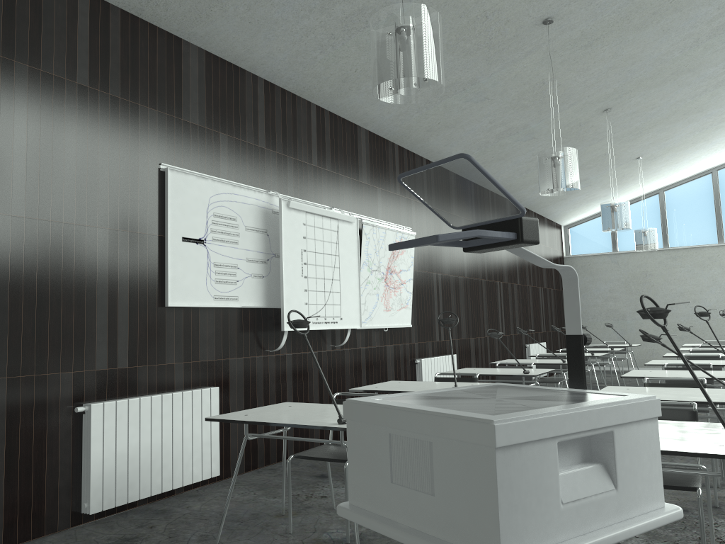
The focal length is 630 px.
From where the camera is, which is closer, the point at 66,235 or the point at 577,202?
the point at 66,235

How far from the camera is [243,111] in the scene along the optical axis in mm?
5178

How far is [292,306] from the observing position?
512cm

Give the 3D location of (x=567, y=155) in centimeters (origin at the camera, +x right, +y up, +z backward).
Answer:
(178, 101, -546)

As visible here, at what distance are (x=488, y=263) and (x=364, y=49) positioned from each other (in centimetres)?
516

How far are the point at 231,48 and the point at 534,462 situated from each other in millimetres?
4507

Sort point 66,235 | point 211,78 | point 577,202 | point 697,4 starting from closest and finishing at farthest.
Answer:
point 66,235 → point 211,78 → point 697,4 → point 577,202

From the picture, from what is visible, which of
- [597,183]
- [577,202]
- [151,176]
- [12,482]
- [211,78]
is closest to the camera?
[12,482]

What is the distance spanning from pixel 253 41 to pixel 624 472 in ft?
14.6

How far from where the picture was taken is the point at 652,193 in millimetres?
13517

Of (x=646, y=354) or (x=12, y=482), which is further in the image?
(x=646, y=354)

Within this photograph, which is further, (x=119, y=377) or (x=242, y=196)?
(x=242, y=196)

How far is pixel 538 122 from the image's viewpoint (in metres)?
8.07

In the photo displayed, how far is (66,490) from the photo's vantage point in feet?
11.8

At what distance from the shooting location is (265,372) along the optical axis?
512cm

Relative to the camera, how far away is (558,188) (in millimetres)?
5553

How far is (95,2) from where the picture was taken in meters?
4.07

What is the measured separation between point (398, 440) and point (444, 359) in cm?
666

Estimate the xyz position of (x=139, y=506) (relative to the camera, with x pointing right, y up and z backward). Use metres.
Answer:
(-1.43, -1.50, -4.02)

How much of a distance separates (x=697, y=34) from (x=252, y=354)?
5.95 metres

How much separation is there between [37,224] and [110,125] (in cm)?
87

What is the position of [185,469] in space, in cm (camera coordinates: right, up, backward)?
(-120, -133, -424)

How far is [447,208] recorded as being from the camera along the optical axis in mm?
1597
